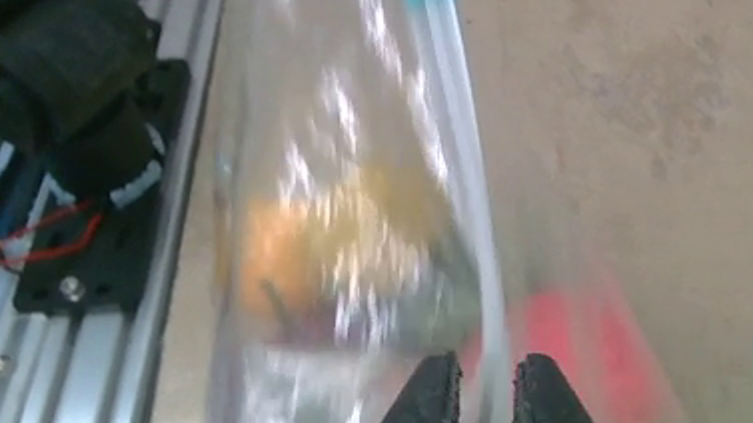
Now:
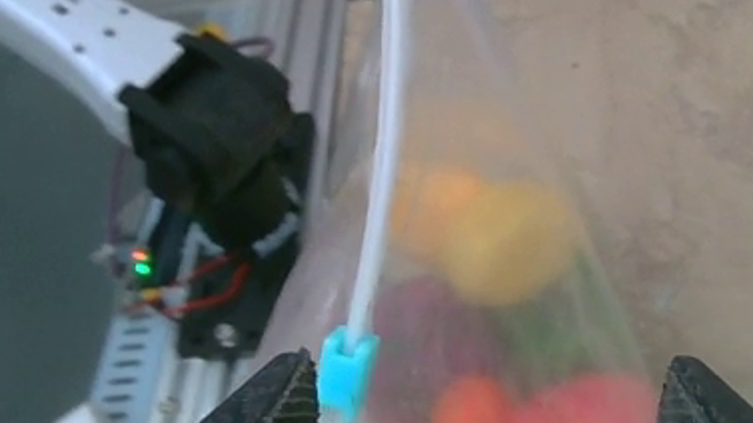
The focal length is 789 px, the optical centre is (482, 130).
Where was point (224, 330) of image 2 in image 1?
[71, 283]
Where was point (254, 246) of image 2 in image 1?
[111, 195]
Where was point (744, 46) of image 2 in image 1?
[639, 11]
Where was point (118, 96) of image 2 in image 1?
out of view
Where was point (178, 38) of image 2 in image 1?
out of view
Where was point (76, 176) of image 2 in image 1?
out of view
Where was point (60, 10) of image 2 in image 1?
out of view
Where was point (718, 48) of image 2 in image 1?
[613, 12]
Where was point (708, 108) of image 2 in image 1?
[599, 70]
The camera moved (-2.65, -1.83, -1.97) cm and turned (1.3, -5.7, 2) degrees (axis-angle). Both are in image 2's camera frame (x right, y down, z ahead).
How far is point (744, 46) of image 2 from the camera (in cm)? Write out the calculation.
In image 1: (639, 11)
Lens distortion: small
Without the rotation = (639, 11) rotated by (-1.3, 5.7, -2) degrees = (718, 20)
Disparity in x = 718 − 744 = -26 px
Pixels from centre = 718 − 482 = 236 px
Depth = (focal length × move right − pixels from centre × move ahead) / disparity = (789 × (-2.65) − 236 × (-1.97)) / (-26) = (-2090.85 − (-464.92)) / (-26) = -1625.93 / (-26) = 62.5 cm
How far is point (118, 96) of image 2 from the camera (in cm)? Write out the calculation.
In image 1: out of view, so can't triangulate
Depth by eye ≈ 42.2 cm
